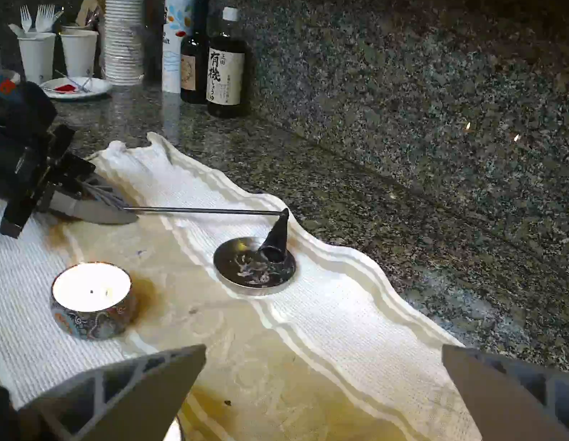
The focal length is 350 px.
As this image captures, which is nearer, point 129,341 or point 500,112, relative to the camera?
point 129,341

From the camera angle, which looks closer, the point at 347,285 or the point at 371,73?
the point at 347,285

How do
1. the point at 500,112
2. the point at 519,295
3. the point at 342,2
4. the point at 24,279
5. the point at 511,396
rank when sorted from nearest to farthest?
the point at 511,396 → the point at 24,279 → the point at 519,295 → the point at 500,112 → the point at 342,2

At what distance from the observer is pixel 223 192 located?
481 millimetres

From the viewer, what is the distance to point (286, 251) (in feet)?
1.231

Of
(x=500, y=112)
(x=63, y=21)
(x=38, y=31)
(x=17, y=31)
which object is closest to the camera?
(x=500, y=112)

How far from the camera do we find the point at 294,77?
26.87 inches

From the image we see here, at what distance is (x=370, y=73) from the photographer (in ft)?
1.890

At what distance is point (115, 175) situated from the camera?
1.534ft

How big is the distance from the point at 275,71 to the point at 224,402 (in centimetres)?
63.7

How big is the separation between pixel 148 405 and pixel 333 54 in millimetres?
639

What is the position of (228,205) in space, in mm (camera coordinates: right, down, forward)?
(-72, -21, 451)

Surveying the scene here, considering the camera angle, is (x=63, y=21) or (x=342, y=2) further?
(x=63, y=21)

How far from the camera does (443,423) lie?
0.742 feet

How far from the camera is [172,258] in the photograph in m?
0.351

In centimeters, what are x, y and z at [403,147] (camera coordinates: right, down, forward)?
(19.7, -12.5, 57.6)

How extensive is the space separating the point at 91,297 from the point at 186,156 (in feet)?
1.096

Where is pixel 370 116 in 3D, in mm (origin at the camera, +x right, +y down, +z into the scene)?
(146, -181, 599)

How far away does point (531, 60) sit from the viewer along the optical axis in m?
0.411

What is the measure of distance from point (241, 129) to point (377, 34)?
30.3 cm

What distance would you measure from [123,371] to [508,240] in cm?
56.9

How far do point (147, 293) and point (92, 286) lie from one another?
0.163ft

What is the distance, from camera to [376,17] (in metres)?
0.539
